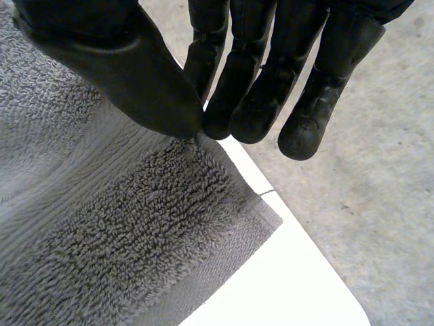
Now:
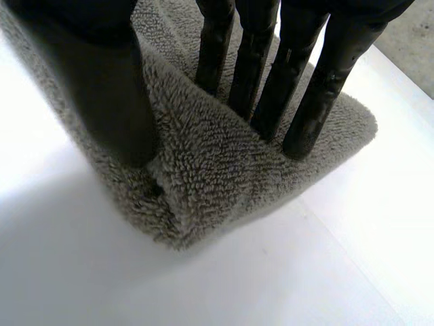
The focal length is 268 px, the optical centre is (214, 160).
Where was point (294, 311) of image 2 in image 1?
out of view
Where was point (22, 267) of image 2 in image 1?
out of view
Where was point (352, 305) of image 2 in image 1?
out of view
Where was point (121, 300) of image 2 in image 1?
out of view
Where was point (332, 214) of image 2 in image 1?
out of view
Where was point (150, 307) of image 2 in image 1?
out of view
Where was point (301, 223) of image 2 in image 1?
out of view
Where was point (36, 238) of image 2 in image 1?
out of view
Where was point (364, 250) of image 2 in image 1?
out of view
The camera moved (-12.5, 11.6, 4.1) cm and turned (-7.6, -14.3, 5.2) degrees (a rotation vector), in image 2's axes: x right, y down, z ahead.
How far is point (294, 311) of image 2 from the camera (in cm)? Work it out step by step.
Same point in image 1: out of view, so can't triangulate
Depth by eye ≈ 13.6 cm
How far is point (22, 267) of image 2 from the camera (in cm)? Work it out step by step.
Same point in image 1: out of view, so can't triangulate
Depth by eye ≈ 9.9 cm
